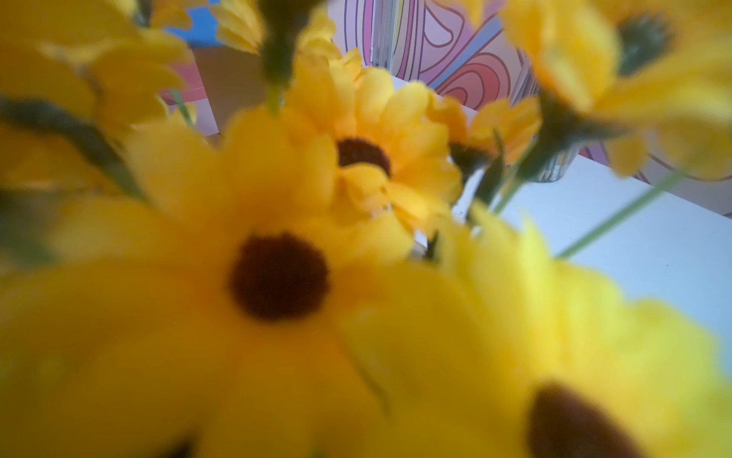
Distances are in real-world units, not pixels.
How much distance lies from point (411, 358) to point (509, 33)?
0.255ft

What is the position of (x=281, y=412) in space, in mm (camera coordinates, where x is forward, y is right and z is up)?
(44, -15, -30)

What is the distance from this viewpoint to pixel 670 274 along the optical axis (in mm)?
198

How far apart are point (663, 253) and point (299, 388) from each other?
30.8 cm

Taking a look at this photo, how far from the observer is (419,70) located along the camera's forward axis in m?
0.557

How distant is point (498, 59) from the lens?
16.49 inches

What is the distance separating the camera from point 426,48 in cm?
53.0

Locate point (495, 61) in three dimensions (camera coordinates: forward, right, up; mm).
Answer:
(422, 212, 253)

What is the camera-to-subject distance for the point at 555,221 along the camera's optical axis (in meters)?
0.231

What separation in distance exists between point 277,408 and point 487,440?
3.5 centimetres

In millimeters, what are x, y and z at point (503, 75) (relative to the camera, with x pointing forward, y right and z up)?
(422, 226, 231)

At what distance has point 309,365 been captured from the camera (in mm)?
50

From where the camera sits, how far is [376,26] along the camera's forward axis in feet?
1.790

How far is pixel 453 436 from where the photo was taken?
5.2 centimetres

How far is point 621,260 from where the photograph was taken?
204mm
